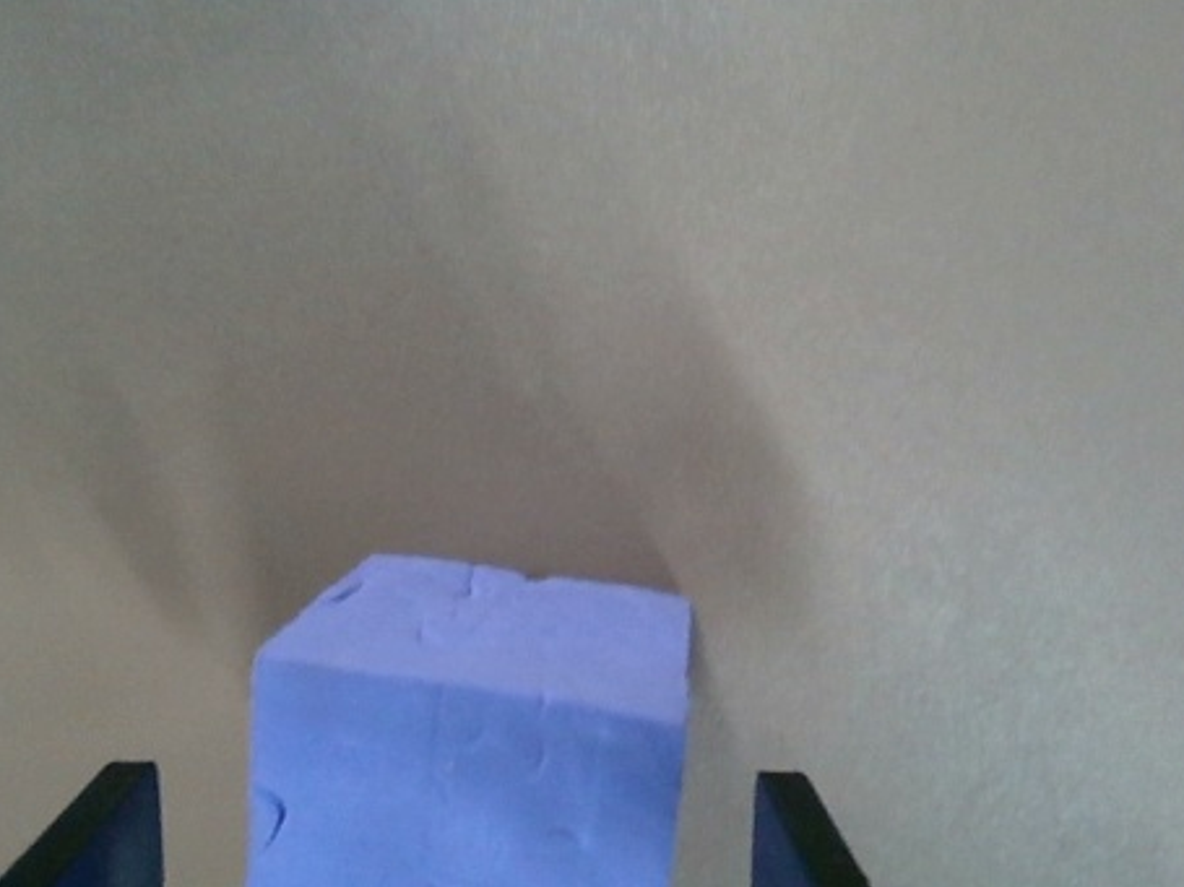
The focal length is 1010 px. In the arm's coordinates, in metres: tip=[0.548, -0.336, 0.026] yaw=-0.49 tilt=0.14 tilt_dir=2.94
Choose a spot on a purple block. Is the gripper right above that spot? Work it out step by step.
Purple block: at (469, 805)
Going straight down, the gripper lands at: (460, 821)
Offset right in the image ≈ 0.008 m
Offset up in the image ≈ 0.018 m
Image right, in the arm's axes = (cos(yaw), sin(yaw)) = (cos(-0.49), sin(-0.49)) = (0.882, -0.471)
Image up, in the arm's axes = (-sin(yaw), cos(yaw)) = (0.471, 0.882)
Move = offset right × image right + offset up × image up = 0.008 × (0.882, -0.471) + 0.018 × (0.471, 0.882) = (0.016, 0.012) m
New position = tip + move = (0.548, -0.336) + (0.016, 0.012) = (0.564, -0.324) m
Length of the move = √(0.016² + 0.012²) = 0.02000 m
Lined up (within 0.02 m)? 0.02000 ≥ 0.02, so no
